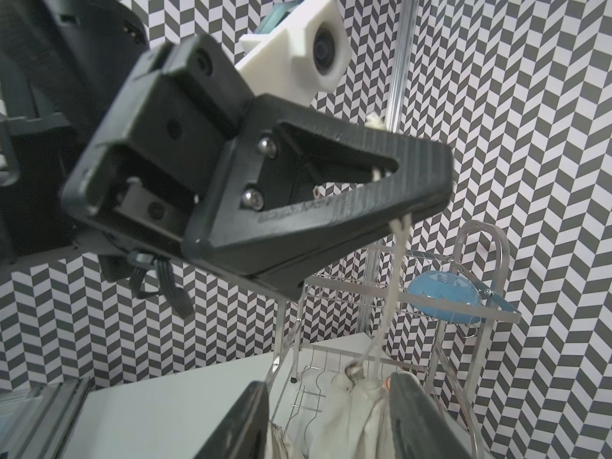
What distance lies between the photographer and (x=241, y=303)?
2.301ft

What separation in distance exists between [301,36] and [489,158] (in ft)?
1.71

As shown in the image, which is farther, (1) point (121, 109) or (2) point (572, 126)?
(2) point (572, 126)

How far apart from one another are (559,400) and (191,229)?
0.59 meters

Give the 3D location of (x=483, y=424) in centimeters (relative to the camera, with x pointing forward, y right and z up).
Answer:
(49.5, 35.1, -36.0)

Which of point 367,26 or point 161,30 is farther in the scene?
point 367,26

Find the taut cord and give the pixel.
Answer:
(395, 279)

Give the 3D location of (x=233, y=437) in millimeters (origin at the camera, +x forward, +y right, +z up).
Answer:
(61, -18, -47)

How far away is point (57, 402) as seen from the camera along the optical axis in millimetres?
511

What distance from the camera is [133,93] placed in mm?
81

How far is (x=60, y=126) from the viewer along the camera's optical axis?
11.9 centimetres

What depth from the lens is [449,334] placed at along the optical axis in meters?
0.57

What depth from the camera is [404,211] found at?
7.5 cm

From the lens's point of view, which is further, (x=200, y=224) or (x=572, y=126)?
(x=572, y=126)

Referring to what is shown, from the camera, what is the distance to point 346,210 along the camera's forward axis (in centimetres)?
7.6

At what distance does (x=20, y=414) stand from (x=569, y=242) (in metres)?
0.99

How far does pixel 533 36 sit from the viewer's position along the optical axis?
17.11 inches

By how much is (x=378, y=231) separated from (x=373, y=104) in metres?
0.70
